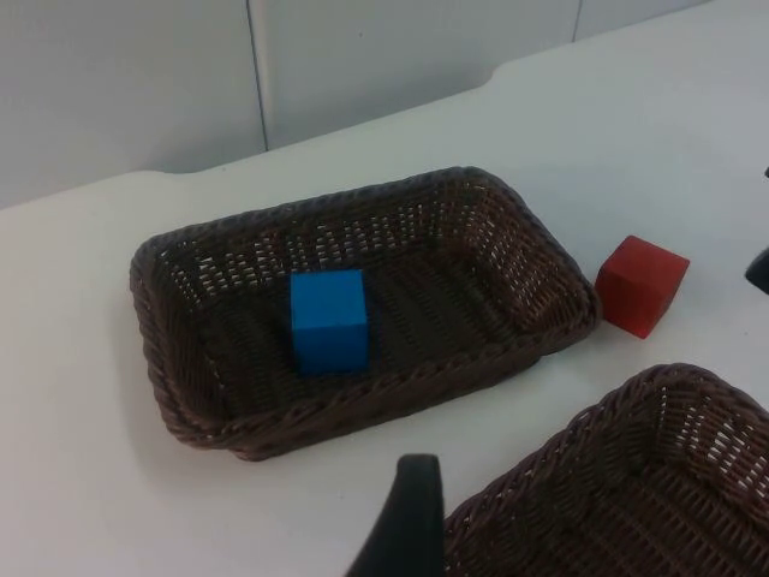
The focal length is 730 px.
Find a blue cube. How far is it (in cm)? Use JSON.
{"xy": [329, 325], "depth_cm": 47.8}
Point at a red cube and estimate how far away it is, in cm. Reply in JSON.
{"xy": [639, 279], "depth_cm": 54.1}
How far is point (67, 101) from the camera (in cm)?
62.3
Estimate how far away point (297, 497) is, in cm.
46.8
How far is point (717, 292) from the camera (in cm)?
60.2
